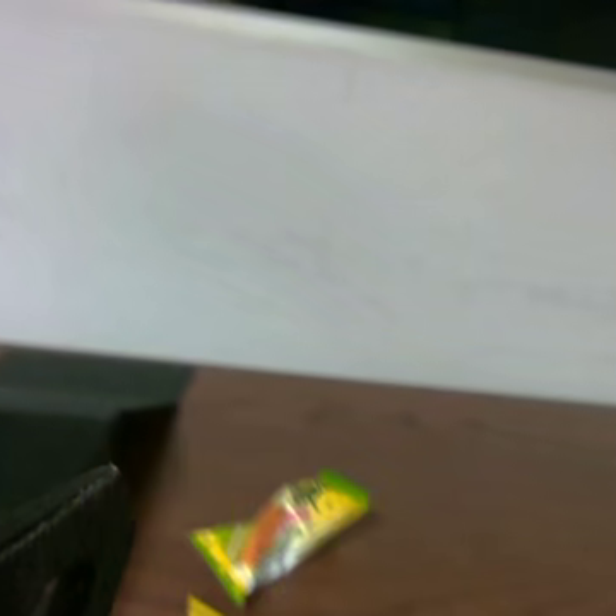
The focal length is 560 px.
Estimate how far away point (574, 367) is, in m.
0.672
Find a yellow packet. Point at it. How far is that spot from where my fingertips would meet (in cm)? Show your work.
Where the fingertips would meet: pixel (388, 509), depth ≈ 9.5 cm
Yellow packet: pixel (252, 550), depth ≈ 34.4 cm
Forward = object depth - fingertip depth = 34.4 - 9.5 = 24.9 cm
Right of the fingertips ≈ -8.5 cm
Down from the fingertips ≈ 11.8 cm
Straight-line distance = √(forward² + right² + down²) = √(24.9² + (-8.5)² + 11.8²) = 28.8 cm
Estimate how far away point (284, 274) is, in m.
0.630
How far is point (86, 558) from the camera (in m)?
0.083
